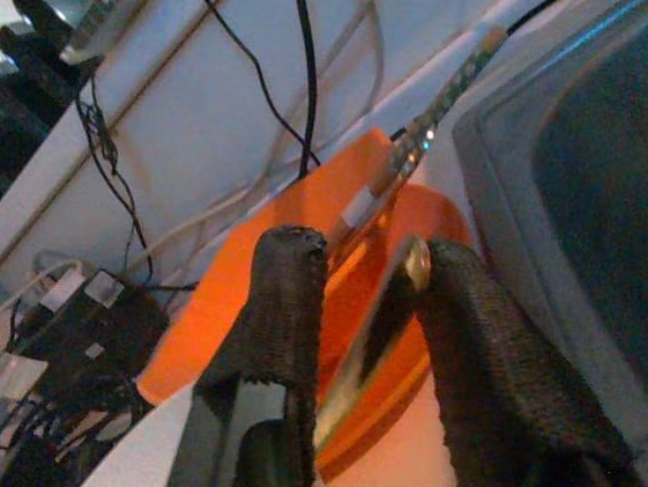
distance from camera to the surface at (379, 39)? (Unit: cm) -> 38.8 cm
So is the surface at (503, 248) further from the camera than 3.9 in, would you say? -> yep
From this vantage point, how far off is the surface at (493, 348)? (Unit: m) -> 0.065 m
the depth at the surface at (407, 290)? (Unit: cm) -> 8.9 cm
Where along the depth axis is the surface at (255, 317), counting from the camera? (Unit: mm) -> 71 mm
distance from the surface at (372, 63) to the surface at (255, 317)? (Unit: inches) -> 14.7 in
